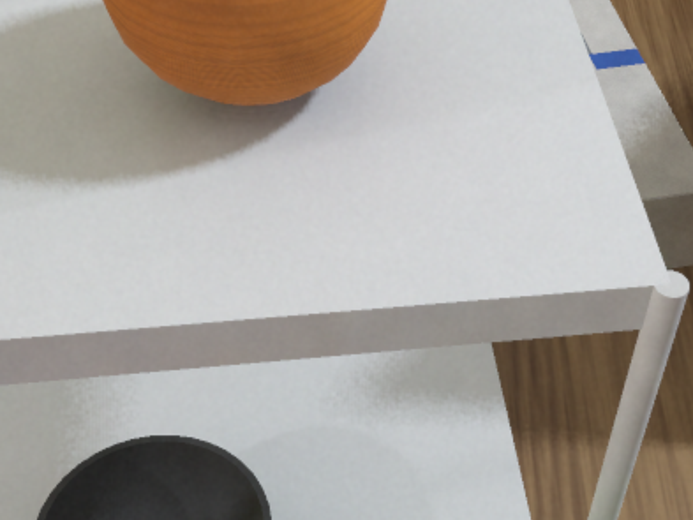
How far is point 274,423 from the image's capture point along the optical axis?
20.72 inches

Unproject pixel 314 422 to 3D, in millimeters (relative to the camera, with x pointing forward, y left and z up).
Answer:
(527, 14, -70)

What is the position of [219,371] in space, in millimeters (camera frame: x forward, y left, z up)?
(546, 56, -50)

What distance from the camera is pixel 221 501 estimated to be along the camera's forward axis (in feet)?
1.599

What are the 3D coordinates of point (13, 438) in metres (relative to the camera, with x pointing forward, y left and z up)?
(0.523, 0.141, -0.075)

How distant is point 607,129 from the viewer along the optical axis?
33.2 cm

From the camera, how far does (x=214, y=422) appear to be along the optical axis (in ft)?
1.730

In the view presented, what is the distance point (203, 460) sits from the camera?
48.8cm

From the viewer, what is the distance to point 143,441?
1.600 ft

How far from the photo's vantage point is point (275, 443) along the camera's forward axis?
520mm

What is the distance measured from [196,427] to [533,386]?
6.10 inches

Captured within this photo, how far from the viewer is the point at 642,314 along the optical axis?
30.2cm

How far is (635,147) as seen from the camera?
589 millimetres
